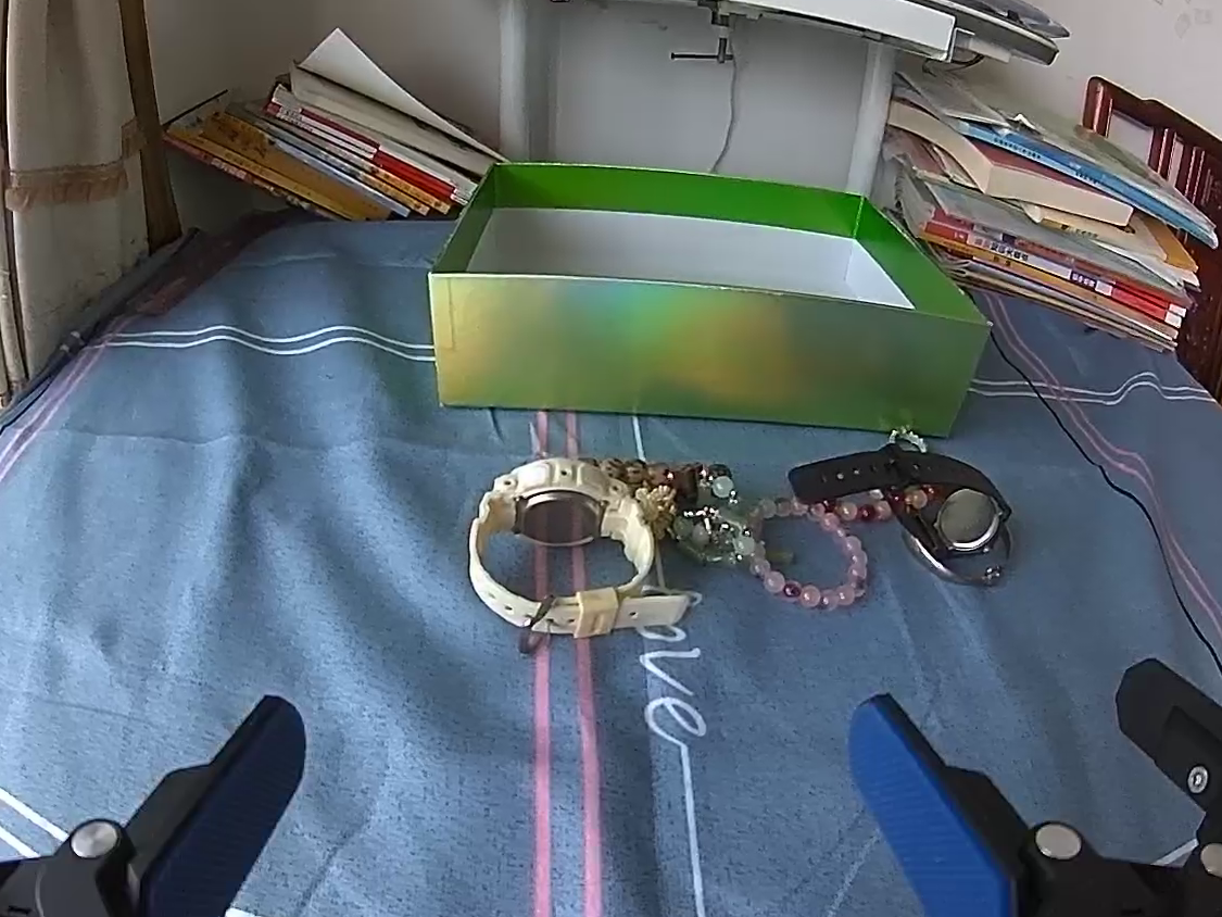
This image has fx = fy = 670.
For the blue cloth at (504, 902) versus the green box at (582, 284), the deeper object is the green box.
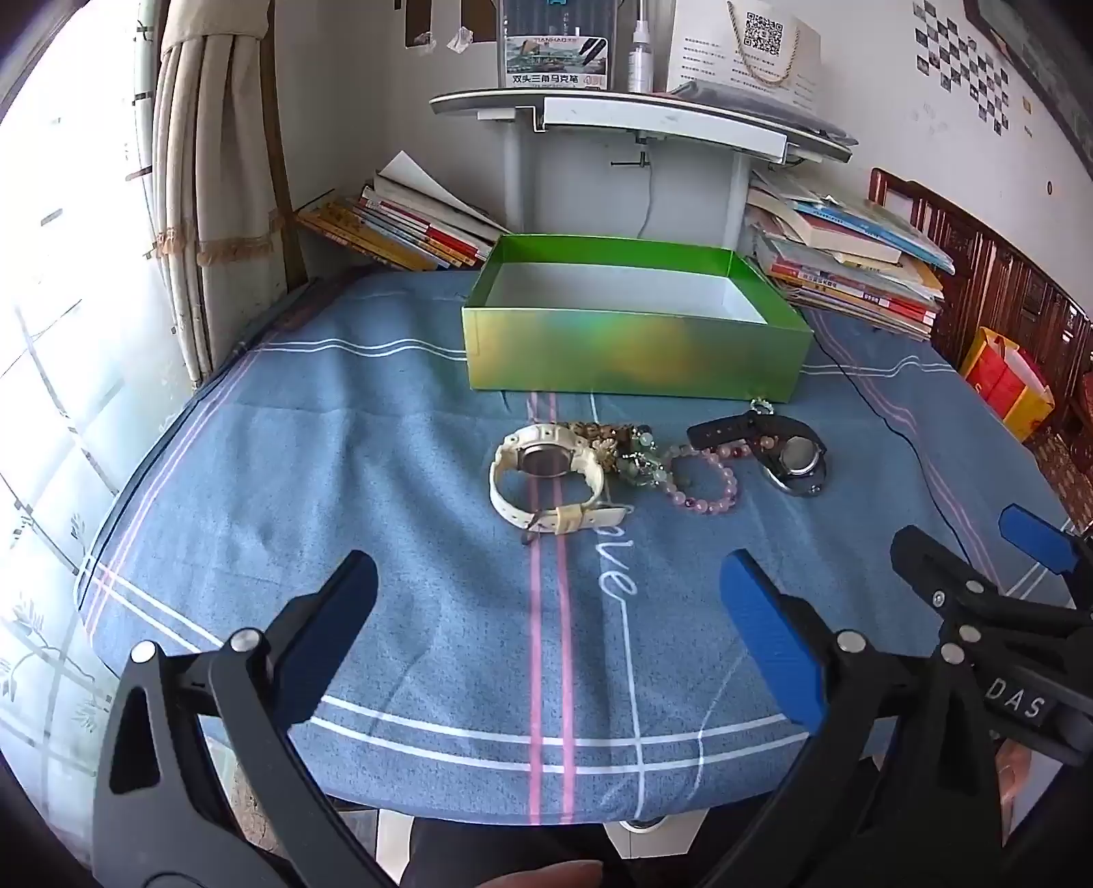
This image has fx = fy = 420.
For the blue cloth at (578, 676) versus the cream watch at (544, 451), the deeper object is the cream watch.
